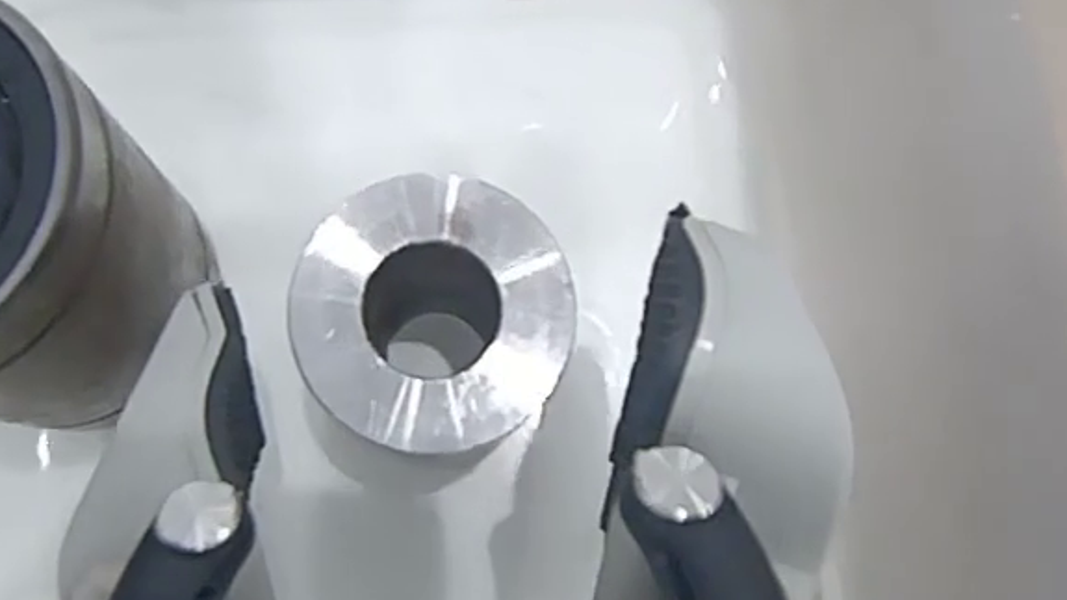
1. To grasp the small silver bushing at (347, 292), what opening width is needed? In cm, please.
3.8 cm or so.
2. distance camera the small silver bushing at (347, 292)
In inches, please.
Looks like 4.7 in.
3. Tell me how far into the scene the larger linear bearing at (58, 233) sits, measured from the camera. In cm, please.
Around 10.1 cm.
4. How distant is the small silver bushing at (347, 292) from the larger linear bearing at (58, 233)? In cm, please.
My estimate is 3.6 cm.
